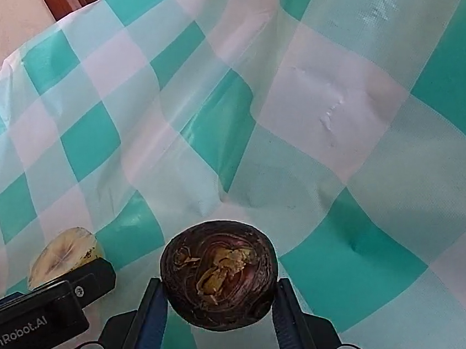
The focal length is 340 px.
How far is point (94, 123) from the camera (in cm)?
29.7
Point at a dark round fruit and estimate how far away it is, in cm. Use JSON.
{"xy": [218, 268], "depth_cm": 10.7}
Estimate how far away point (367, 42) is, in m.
0.115
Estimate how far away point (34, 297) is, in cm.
11.6
